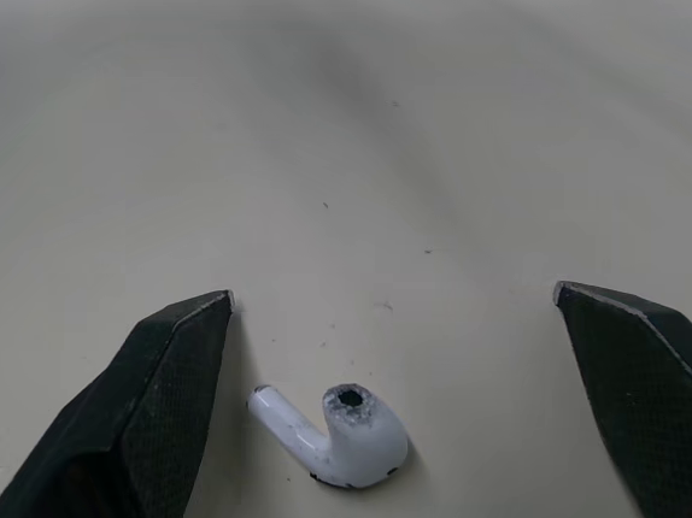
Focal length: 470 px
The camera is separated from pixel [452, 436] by nine centimetres.
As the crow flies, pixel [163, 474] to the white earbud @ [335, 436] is three centimetres.
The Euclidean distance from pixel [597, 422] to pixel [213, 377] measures seven centimetres.
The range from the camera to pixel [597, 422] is nine centimetres.
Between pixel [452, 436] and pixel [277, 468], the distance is three centimetres.
